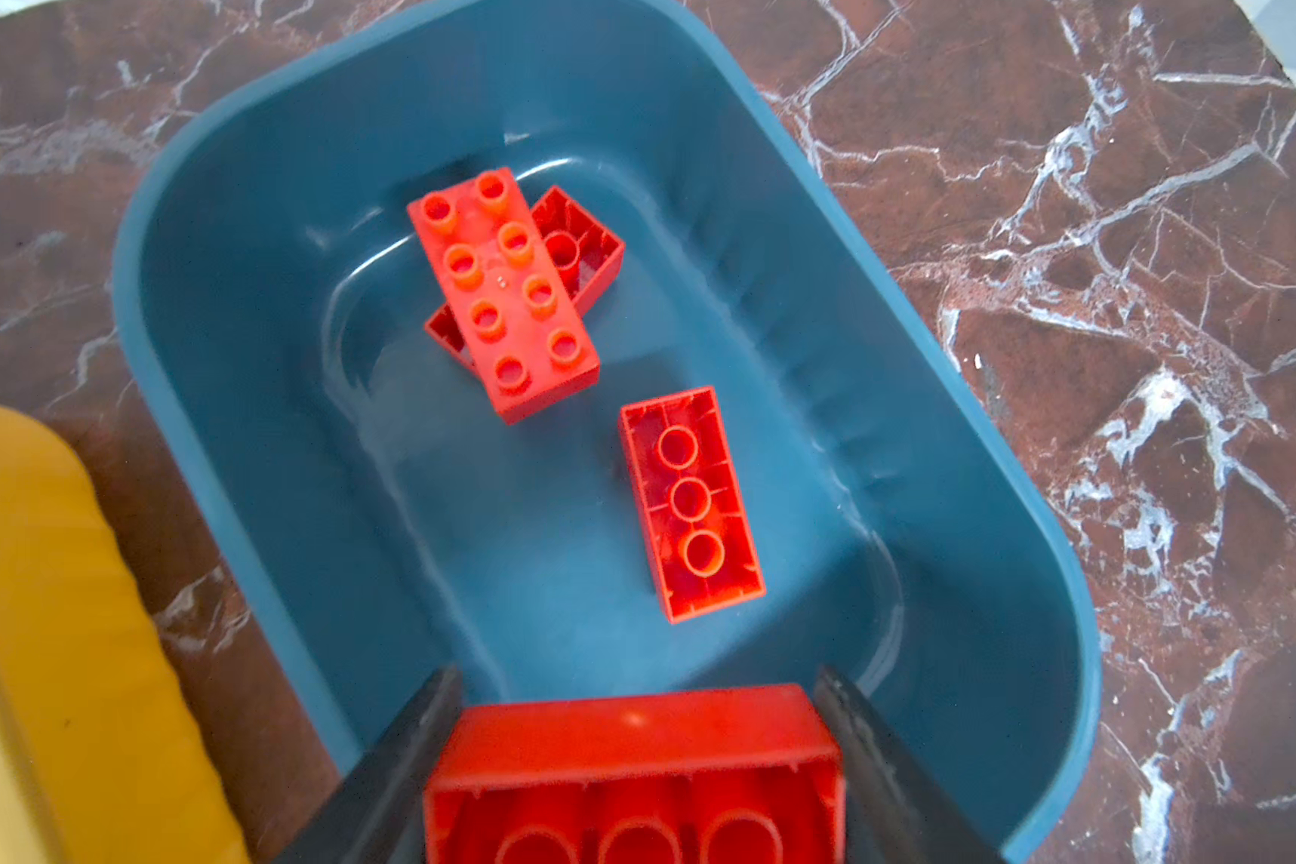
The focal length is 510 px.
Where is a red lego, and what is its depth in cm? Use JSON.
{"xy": [681, 777], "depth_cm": 7.5}
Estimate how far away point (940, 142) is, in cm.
23.0
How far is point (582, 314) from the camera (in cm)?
18.6
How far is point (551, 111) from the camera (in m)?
0.176
